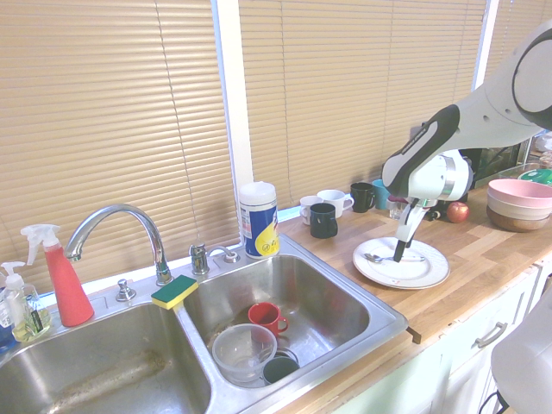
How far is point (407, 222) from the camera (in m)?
0.799
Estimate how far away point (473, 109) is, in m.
0.529
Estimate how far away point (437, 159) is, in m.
0.708
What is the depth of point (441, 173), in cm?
69.4
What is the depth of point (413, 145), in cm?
64.6
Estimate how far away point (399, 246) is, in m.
0.881
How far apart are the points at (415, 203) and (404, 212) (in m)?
0.032
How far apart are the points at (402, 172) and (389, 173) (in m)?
0.039
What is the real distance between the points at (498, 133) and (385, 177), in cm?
24.8
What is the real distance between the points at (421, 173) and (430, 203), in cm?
16.2
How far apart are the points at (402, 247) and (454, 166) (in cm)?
26.2
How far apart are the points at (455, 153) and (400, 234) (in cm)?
22.0
